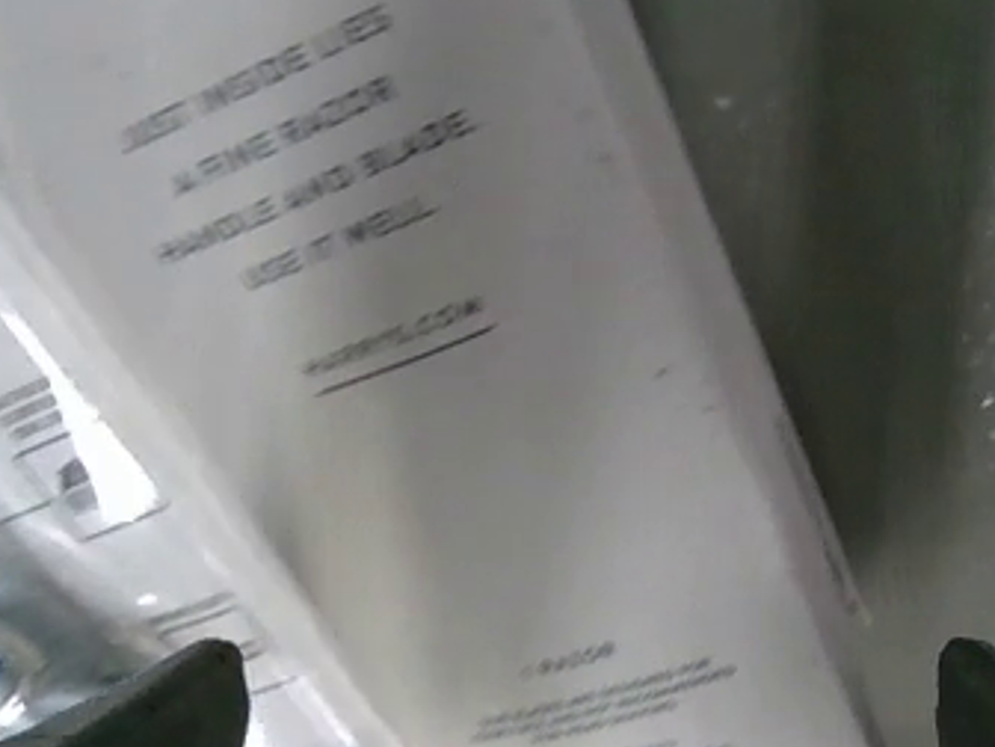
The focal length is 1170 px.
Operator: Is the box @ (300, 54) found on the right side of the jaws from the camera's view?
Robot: No.
